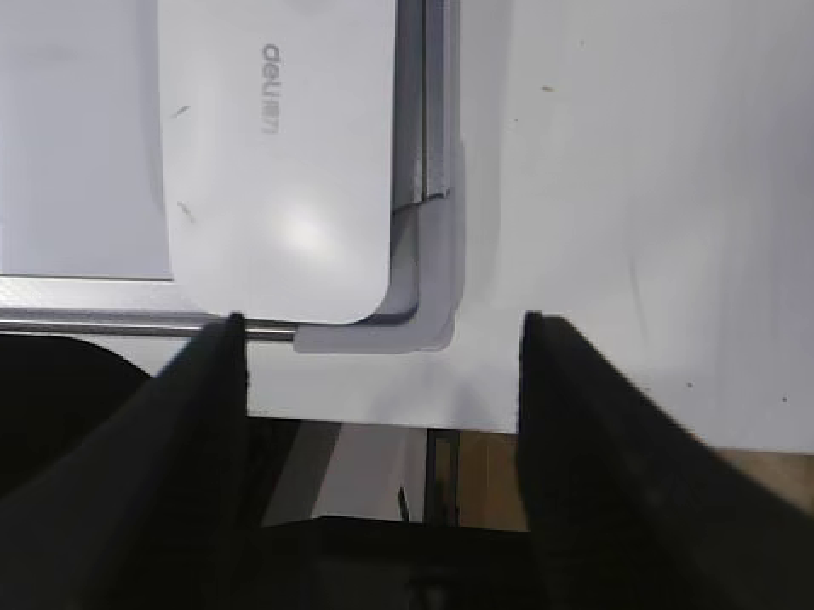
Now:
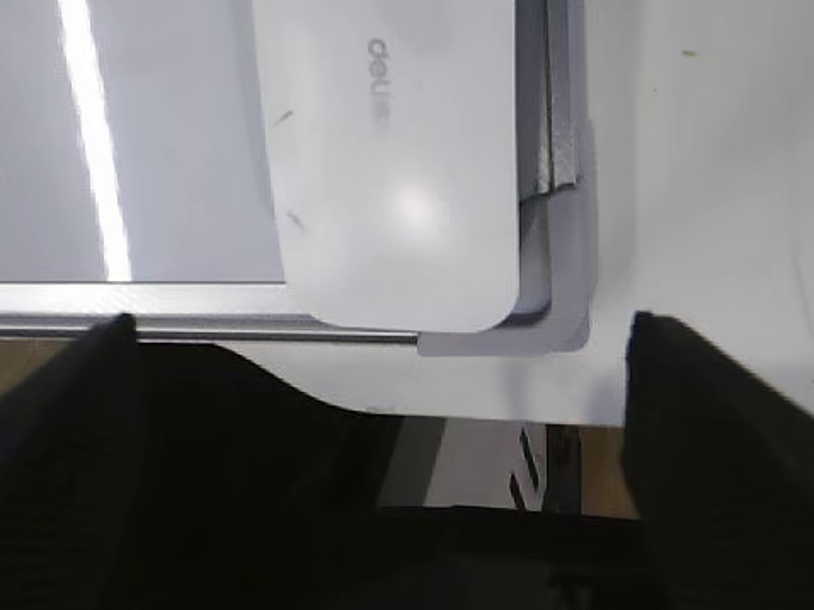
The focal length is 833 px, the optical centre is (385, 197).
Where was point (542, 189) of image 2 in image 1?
[415, 200]
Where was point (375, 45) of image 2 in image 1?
[269, 49]
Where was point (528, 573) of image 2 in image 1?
[387, 575]
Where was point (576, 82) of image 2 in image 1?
[449, 103]
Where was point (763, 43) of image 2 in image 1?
[609, 81]
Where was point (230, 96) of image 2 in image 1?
[125, 96]
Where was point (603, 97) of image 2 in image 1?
[473, 120]
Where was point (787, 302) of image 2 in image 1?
[625, 313]
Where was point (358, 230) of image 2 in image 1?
[243, 224]
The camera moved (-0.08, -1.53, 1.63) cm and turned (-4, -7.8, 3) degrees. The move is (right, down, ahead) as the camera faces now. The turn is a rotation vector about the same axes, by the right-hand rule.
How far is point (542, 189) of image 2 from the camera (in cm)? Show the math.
In image 1: (415, 200)
Lens distortion: small
With the camera's turn undone = (415, 200) rotated by (4, 7.8, -3) degrees = (529, 137)
Disparity in y = 137 − 189 = -52 px
Pixels from centre = 137 − 197 = -60 px
Depth = (focal length × move down − pixels from centre × move ahead) / disparity = (833 × (-1.53) − (-60) × 1.63) / (-52) = (-1274.49 − (-97.8)) / (-52) = -1176.69 / (-52) = 22.6 cm
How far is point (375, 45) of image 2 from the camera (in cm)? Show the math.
In image 1: (269, 49)
Lens distortion: small
With the camera's turn undone = (269, 49) rotated by (4, 7.8, -3) degrees = (373, -7)
Disparity in y = -7 − 45 = -52 px
Pixels from centre = -7 − 197 = -204 px
Depth = (focal length × move down − pixels from centre × move ahead) / disparity = (833 × (-1.53) − (-204) × 1.63) / (-52) = (-1274.49 − (-332.52)) / (-52) = -941.97 / (-52) = 18.1 cm
